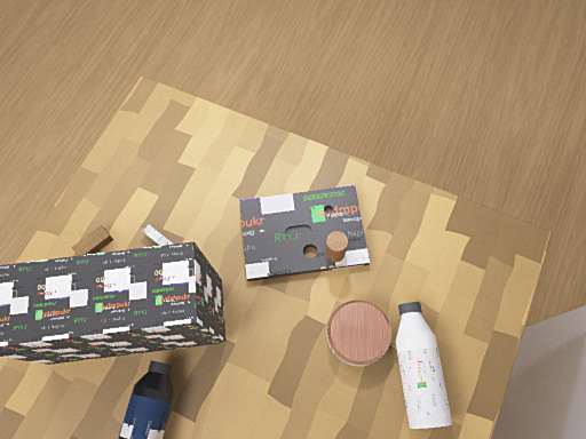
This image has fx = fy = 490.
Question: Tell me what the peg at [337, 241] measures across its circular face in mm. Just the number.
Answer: 28

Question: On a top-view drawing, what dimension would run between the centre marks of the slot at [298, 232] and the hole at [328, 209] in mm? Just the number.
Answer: 57

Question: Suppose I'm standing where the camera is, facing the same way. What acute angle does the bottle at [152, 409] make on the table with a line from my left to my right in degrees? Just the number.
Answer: 79

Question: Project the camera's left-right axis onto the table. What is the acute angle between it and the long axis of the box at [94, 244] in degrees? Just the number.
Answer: 41

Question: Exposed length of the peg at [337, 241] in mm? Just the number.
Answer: 55

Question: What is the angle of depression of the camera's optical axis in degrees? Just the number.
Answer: 69

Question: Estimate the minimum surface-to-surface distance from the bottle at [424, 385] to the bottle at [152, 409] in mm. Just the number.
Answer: 296

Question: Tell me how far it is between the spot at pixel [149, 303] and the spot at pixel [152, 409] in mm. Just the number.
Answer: 169

